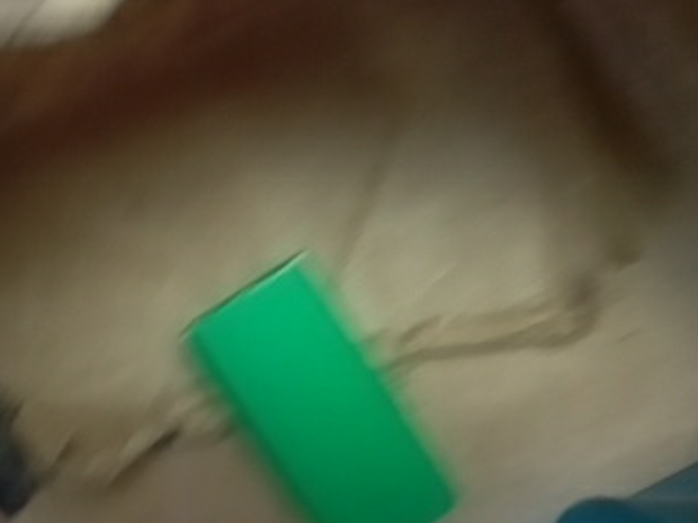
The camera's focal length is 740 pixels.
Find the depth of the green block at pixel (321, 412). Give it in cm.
~15.1 cm
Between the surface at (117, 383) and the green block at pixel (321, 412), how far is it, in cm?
~4.9 cm
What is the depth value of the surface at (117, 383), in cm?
~16.4 cm
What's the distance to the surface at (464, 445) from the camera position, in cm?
~16.9 cm
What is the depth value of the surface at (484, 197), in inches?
~6.8 in
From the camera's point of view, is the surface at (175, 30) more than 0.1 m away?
Yes
